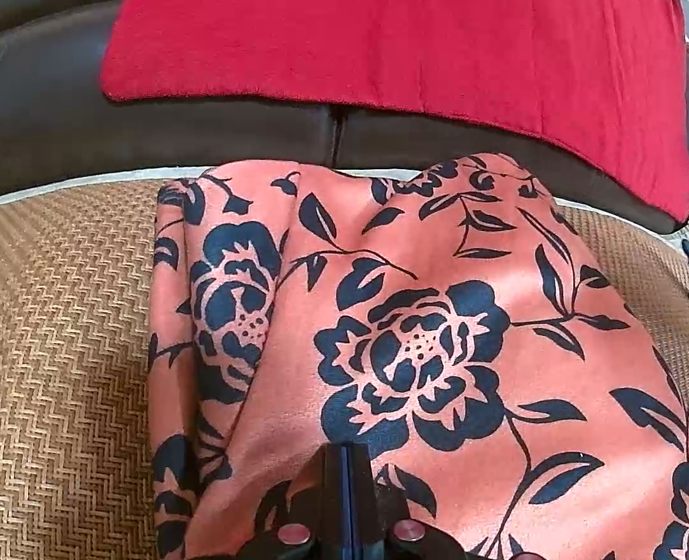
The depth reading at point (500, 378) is 6 inches.
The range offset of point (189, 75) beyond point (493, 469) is 9 inches.
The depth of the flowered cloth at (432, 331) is 6 inches.
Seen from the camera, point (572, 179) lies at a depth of 19 inches.
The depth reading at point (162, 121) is 14 inches.
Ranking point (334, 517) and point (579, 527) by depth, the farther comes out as point (579, 527).
